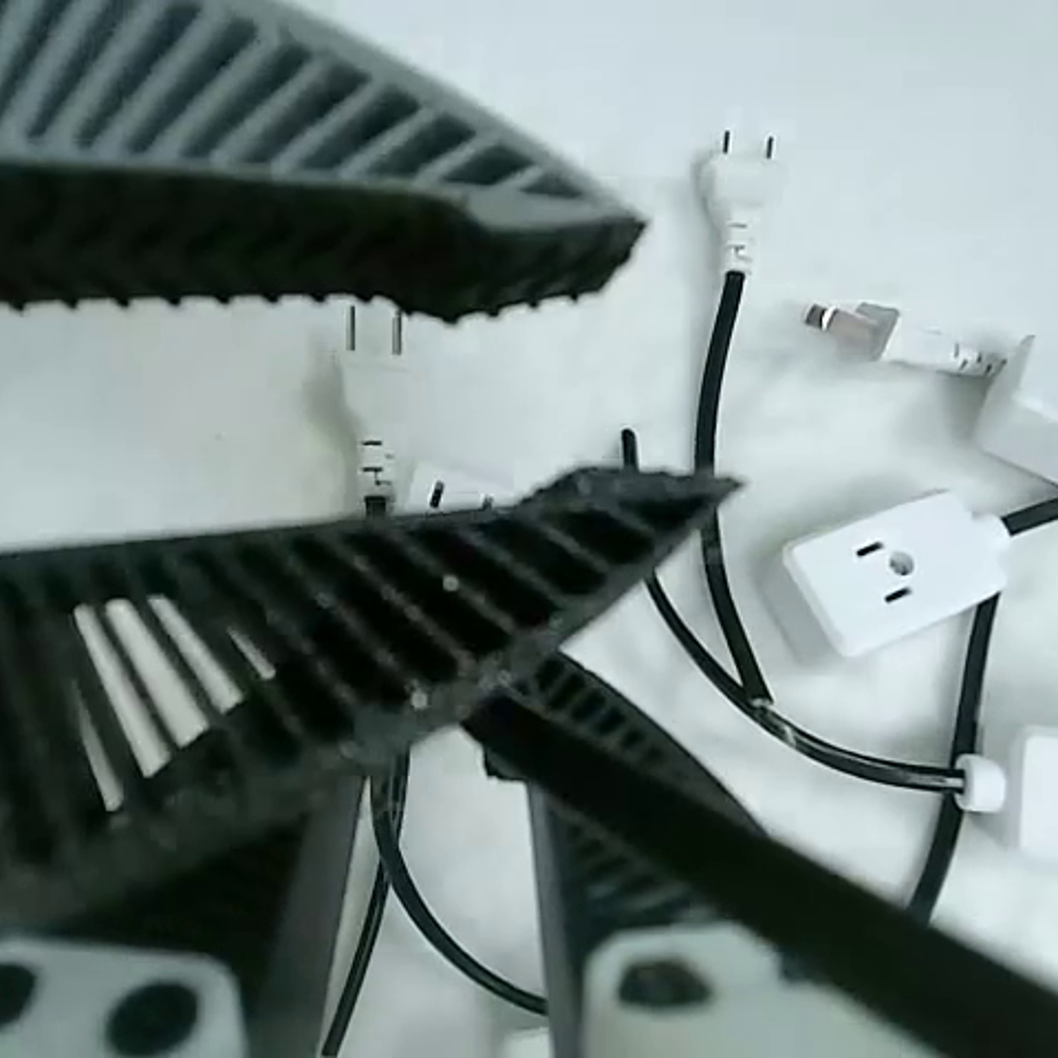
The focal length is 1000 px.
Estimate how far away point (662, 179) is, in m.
0.315
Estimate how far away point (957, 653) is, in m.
0.241
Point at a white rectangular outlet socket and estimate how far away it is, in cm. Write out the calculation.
Pixel: (887, 569)
Edge pixels: (792, 610), (1011, 533)
Span in the image = √((1011 − 792)² + (610 − 533)²) = 232 px
Actual span ≈ 5.7 cm
Distance from the camera = focal length × actual span ÷ span in the image = 1000 × 5.7 ÷ 232 = 24.6 cm
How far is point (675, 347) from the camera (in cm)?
28.6
